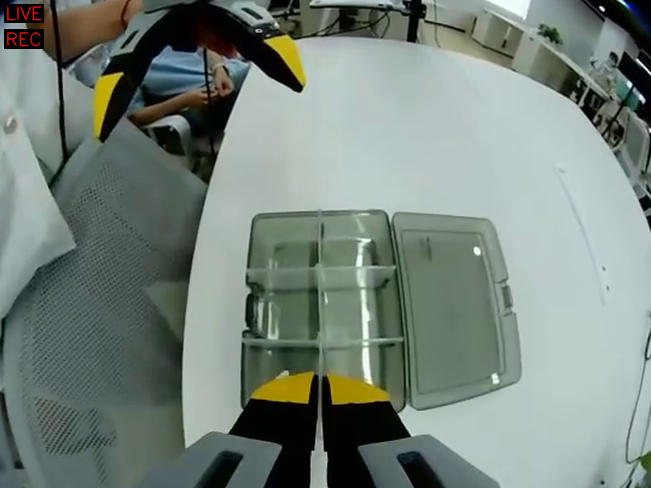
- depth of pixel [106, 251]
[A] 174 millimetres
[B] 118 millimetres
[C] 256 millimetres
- [A] 174 millimetres
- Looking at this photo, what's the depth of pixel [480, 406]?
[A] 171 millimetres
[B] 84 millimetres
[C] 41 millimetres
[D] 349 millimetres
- [A] 171 millimetres
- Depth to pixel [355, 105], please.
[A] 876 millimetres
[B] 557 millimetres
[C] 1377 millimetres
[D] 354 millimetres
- [D] 354 millimetres
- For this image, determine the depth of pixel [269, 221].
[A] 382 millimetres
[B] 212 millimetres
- [B] 212 millimetres
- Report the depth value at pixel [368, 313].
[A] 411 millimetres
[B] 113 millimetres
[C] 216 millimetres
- [C] 216 millimetres
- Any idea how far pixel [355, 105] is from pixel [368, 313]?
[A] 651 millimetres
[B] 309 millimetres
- [B] 309 millimetres
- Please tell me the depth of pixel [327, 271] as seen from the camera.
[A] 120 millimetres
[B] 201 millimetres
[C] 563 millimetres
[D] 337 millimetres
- [B] 201 millimetres
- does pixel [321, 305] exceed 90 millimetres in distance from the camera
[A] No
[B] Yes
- [B] Yes
